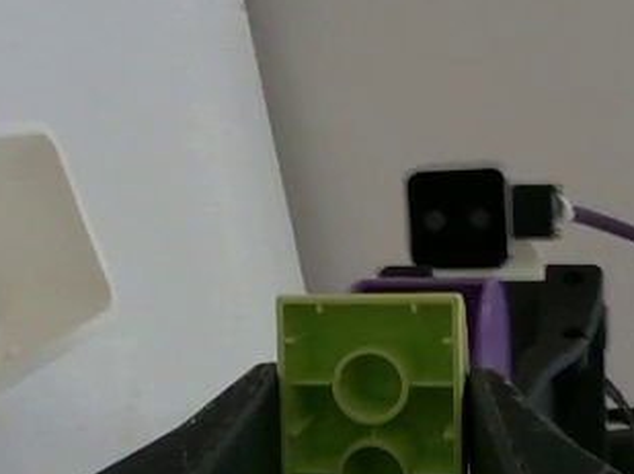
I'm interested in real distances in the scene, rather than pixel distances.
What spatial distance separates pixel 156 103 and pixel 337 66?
0.32 metres

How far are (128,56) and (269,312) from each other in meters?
0.25

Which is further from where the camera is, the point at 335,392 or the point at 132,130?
the point at 132,130

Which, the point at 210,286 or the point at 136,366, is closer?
the point at 136,366

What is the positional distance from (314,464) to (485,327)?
63 millimetres

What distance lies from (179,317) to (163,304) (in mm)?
21

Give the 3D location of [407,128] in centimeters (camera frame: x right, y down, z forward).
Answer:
(9.9, -11.7, 87.3)

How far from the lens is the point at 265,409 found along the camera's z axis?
0.12 meters

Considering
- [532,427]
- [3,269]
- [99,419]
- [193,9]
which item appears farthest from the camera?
[193,9]

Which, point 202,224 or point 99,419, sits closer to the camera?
point 99,419

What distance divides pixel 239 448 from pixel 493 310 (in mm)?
98

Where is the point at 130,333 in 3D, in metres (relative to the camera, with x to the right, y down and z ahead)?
(-0.115, 0.061, 0.514)

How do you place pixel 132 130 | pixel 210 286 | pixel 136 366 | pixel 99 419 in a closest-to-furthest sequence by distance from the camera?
pixel 99 419, pixel 136 366, pixel 132 130, pixel 210 286

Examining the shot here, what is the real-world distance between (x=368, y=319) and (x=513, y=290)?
152mm

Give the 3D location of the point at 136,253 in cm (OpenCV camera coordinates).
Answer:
(-11.8, 1.2, 55.0)

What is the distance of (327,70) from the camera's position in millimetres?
917

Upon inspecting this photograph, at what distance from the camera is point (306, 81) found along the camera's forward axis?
925 mm

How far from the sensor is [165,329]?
555 mm

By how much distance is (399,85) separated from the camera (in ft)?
2.90

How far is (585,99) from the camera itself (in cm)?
80.7

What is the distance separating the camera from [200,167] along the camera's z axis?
2.242ft

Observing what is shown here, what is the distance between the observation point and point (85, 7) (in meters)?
0.58

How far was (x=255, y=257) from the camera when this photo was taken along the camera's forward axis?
737 mm
